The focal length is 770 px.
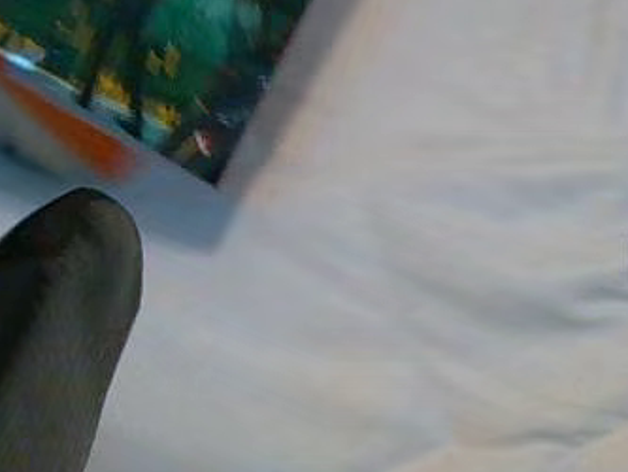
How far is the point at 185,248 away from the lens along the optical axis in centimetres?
24.4

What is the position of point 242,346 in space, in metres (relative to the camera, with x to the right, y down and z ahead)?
(-0.021, 0.033, 0.234)

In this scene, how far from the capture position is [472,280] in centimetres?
25.4

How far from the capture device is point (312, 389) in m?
0.232

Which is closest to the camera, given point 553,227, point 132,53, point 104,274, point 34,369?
point 34,369

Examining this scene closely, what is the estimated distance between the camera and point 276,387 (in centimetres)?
23.1

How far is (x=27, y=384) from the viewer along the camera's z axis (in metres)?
0.069

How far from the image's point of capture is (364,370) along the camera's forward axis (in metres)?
0.236

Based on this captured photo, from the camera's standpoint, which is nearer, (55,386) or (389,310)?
(55,386)

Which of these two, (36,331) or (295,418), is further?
(295,418)

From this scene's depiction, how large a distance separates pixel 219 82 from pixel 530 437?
14.1cm

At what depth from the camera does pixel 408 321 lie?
0.245 metres

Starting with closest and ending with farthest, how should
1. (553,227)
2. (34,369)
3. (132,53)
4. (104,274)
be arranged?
(34,369), (104,274), (132,53), (553,227)

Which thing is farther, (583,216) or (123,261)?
(583,216)

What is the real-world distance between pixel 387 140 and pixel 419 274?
55 mm

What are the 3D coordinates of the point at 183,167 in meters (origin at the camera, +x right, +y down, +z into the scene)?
(-0.038, -0.020, 0.224)

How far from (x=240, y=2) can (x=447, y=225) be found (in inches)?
4.02

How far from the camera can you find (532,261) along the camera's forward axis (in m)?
0.261

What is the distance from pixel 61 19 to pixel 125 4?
0.062ft

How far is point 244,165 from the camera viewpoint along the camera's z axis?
0.864 feet

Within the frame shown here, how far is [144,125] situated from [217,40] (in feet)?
0.116

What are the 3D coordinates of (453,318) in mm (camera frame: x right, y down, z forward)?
(45, 26, 247)

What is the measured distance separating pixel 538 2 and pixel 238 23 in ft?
0.560
